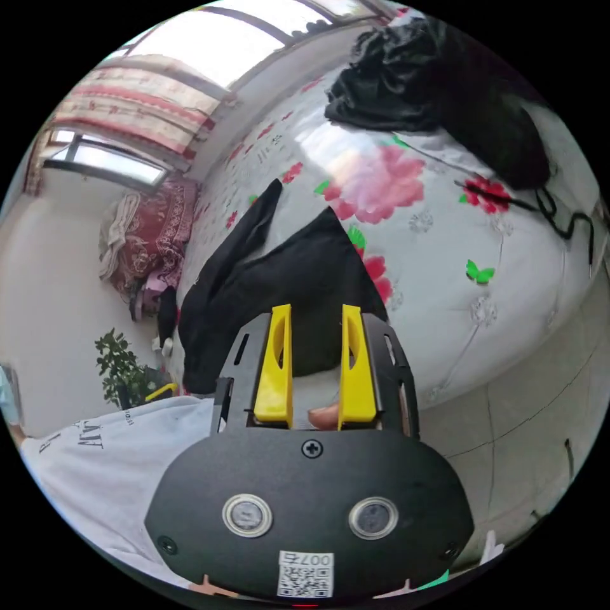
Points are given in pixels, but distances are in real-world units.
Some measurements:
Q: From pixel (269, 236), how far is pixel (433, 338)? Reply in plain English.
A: Best guess: 14.2 inches.
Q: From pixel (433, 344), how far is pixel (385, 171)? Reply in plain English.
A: Best guess: 10.3 inches.
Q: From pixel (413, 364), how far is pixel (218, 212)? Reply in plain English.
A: Best guess: 34.5 inches.
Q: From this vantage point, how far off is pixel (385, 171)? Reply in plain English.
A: About 8.5 inches.
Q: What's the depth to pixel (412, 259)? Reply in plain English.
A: The depth is 7.2 inches.
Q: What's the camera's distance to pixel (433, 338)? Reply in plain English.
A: Pixel (433, 338) sits about 6.2 inches away.
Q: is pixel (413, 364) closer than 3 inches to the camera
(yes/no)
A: no
